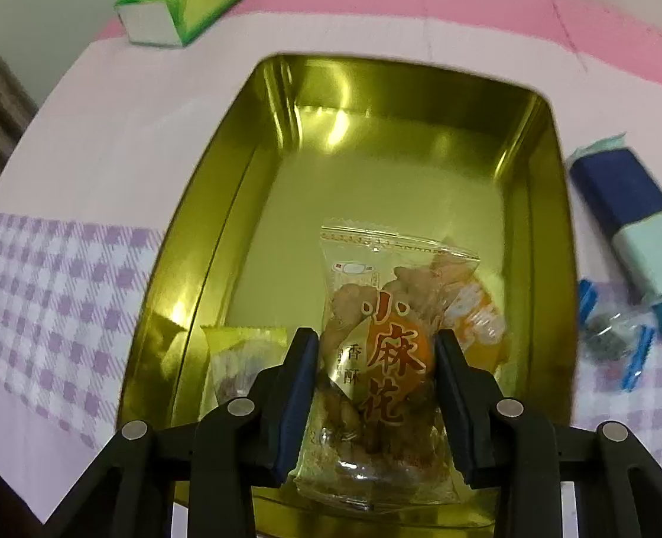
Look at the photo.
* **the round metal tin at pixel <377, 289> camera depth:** Can't see any round metal tin
* **depth of the open gold tin at pixel <229, 220>:** 20 centimetres
* **can see the small yellow packet:** Y
* **point <406, 317> camera depth:** 11 centimetres
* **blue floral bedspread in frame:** N
